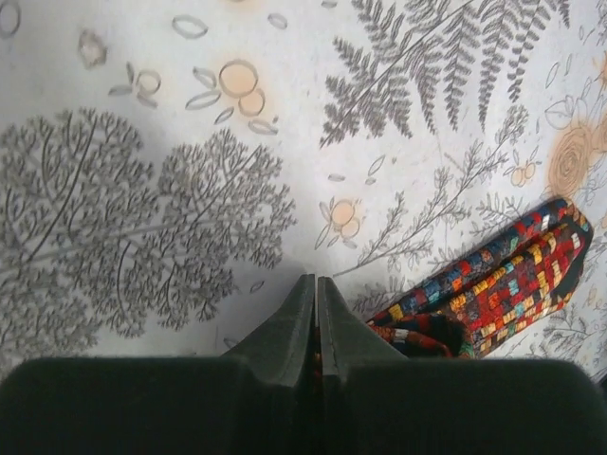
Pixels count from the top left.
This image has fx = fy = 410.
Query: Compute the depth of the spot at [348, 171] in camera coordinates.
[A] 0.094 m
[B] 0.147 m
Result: B
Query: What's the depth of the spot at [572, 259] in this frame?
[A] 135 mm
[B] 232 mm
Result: B
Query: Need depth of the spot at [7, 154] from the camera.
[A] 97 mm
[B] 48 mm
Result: A
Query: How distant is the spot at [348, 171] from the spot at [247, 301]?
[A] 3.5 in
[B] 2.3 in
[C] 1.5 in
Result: B
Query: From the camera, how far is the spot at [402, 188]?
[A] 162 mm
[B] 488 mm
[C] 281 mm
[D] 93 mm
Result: A
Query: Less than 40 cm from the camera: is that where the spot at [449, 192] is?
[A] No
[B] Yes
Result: B
